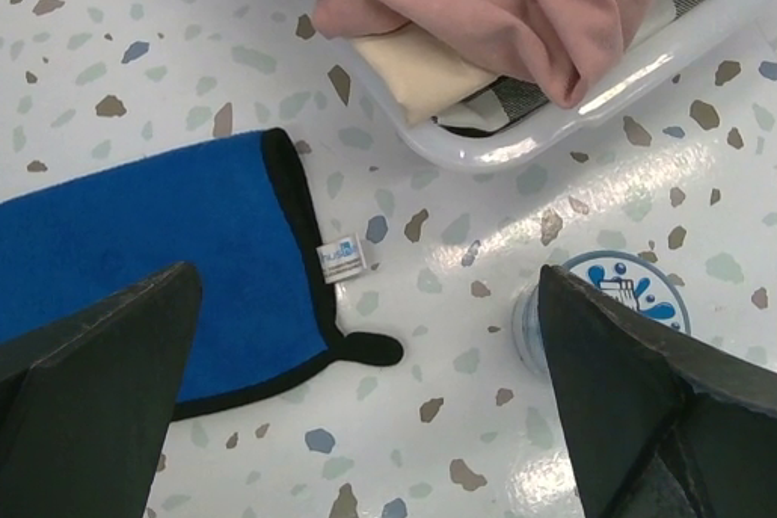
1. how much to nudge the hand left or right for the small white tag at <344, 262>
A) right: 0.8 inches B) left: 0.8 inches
B
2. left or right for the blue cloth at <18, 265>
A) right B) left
B
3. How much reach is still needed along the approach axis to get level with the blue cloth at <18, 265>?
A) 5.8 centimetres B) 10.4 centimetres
B
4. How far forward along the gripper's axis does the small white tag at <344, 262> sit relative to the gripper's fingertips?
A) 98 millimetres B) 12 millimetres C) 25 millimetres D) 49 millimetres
A
